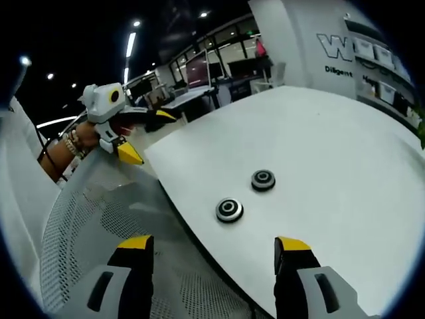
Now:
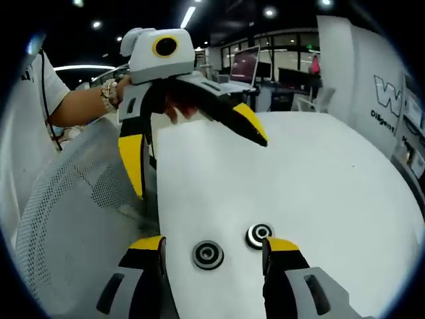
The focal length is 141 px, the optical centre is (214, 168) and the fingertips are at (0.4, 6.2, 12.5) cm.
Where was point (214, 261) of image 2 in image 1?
[236, 211]
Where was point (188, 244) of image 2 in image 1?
[210, 210]
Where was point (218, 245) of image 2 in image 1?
[234, 199]
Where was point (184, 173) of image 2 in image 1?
[181, 166]
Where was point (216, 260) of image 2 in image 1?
[237, 210]
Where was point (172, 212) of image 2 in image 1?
[185, 195]
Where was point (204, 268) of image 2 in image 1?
[229, 221]
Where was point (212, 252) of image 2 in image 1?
[232, 204]
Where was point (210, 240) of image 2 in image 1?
[227, 197]
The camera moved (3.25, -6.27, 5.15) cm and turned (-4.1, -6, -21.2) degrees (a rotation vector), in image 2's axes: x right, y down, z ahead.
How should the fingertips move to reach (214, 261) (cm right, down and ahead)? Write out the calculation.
Same point in image 1: (236, 211)
Lens distortion: too large to triangulate
Estimated depth ≈ 15.6 cm
Right of the camera ≈ 0.0 cm
Down from the camera ≈ 12.2 cm
Offset = (right, down, depth) − fingertips = (0.0, 12.2, 15.6) − (0.4, 6.2, 12.5) = (-0.4, 6.0, 3.1) cm
Between the fingers? no
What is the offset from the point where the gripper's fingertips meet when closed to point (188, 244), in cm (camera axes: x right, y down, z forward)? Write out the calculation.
Same point in image 1: (210, 210)
Lens distortion: too large to triangulate
Estimated depth ≈ 19.2 cm
Right of the camera ≈ -4.1 cm
Down from the camera ≈ 11.8 cm
Offset = (right, down, depth) − fingertips = (-4.1, 11.8, 19.2) − (0.4, 6.2, 12.5) = (-4.5, 5.6, 6.7) cm
Between the fingers? no
